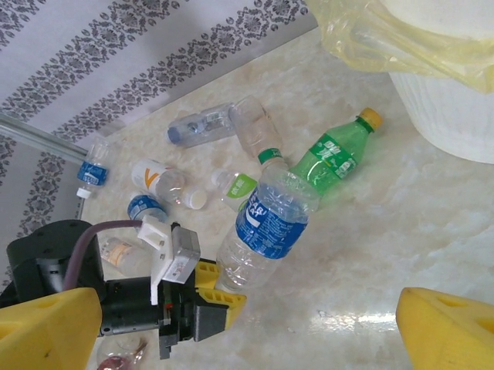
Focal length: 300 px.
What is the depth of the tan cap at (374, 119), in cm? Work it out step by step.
True span ≈ 3.0 cm
Endpoints: (363, 109), (380, 125)
Span in the image = √((380 - 363)² + (125 - 109)²) = 23 px
Depth = focal length · true span / span in the image = 300 · 3.0 / 23 = 39.1 cm
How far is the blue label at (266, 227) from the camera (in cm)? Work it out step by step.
True span ≈ 6.1 cm
Endpoints: (241, 209), (292, 245)
Span in the image = √((292 - 241)² + (245 - 209)²) = 62 px
Depth = focal length · true span / span in the image = 300 · 6.1 / 62 = 29.5 cm
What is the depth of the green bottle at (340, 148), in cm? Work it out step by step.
True span ≈ 5.7 cm
Endpoints: (324, 133), (356, 163)
Span in the image = √((356 - 324)² + (163 - 133)²) = 44 px
Depth = focal length · true span / span in the image = 300 · 5.7 / 44 = 38.9 cm
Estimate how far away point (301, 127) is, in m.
0.502
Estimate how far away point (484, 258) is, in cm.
31.4
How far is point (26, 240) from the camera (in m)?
0.261
